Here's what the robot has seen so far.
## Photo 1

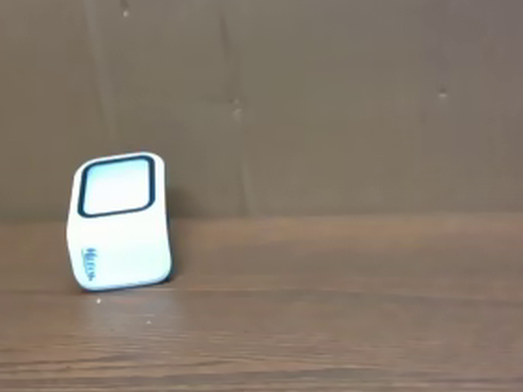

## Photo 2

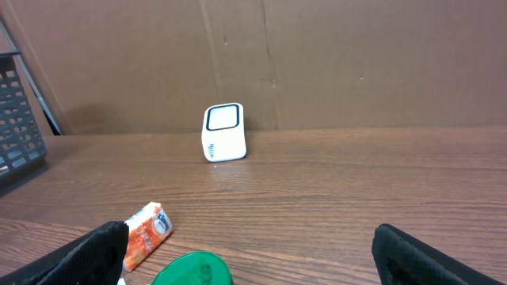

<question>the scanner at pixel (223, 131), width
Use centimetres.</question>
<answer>9.1</answer>
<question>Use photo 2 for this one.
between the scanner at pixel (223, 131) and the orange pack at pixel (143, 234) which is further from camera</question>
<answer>scanner</answer>
